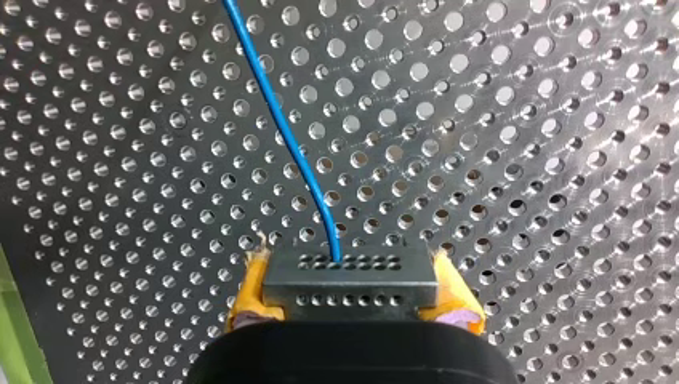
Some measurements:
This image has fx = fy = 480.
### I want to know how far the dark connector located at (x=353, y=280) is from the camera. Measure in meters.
0.113

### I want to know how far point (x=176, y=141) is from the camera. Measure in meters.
0.285

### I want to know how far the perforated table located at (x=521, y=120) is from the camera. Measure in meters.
0.247

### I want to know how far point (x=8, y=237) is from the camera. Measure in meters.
0.331

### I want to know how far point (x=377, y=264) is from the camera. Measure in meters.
0.119

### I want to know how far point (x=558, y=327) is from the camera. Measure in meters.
0.280

